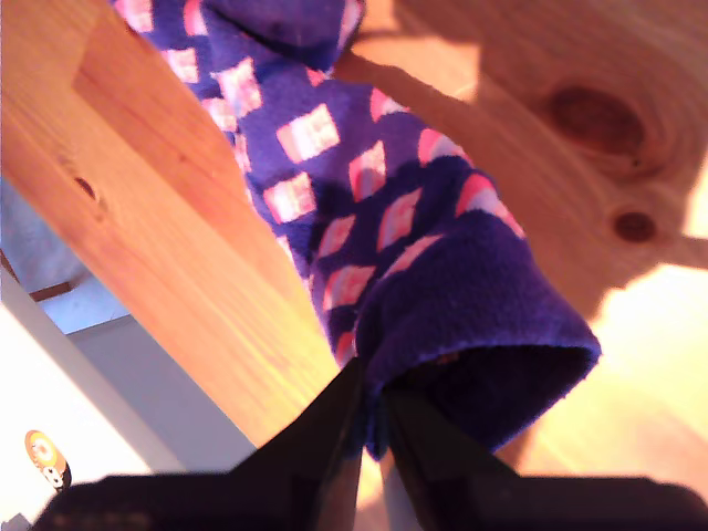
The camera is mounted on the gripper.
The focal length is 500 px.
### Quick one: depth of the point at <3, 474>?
39.9 centimeters

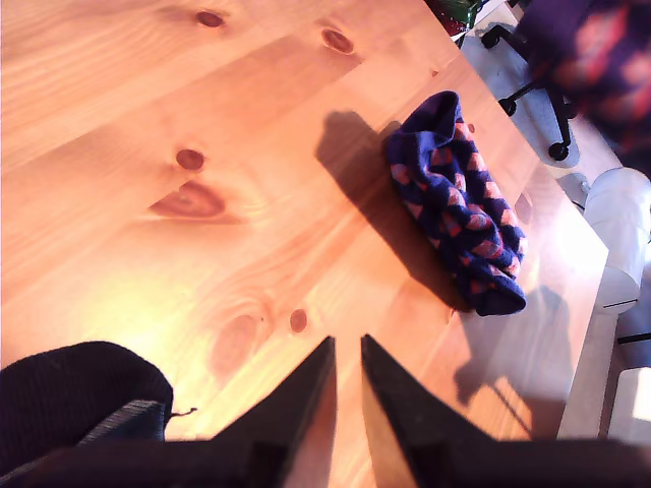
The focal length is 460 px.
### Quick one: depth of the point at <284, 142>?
30.3 centimeters

